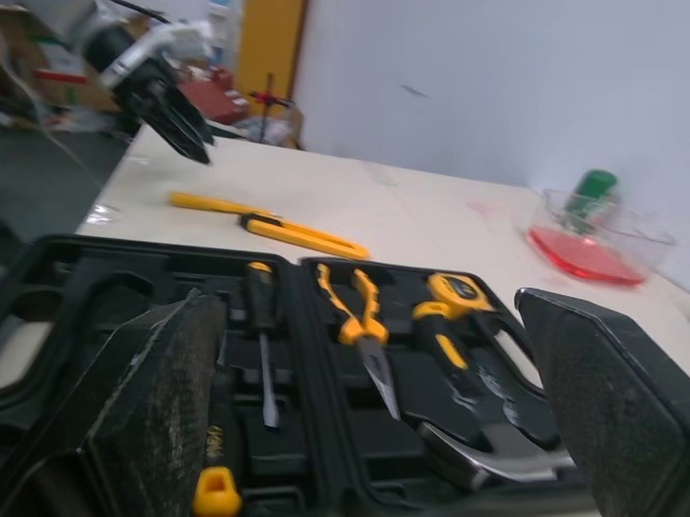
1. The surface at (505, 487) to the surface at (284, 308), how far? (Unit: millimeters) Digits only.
176
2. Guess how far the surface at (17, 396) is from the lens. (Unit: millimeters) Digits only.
201
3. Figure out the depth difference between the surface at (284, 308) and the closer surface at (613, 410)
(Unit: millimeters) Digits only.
241
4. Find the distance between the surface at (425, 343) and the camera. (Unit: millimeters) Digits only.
310
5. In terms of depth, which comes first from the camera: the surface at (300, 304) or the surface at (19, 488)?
surface at (19, 488)
